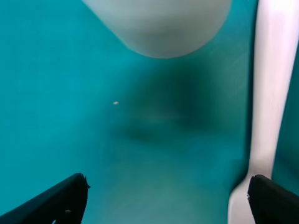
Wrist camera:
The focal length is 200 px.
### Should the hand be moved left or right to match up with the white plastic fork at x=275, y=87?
Right, that's it.

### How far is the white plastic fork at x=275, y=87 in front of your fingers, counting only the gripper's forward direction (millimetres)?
I'd say 28 millimetres.

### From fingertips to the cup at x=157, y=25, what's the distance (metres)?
Something like 0.087 metres.

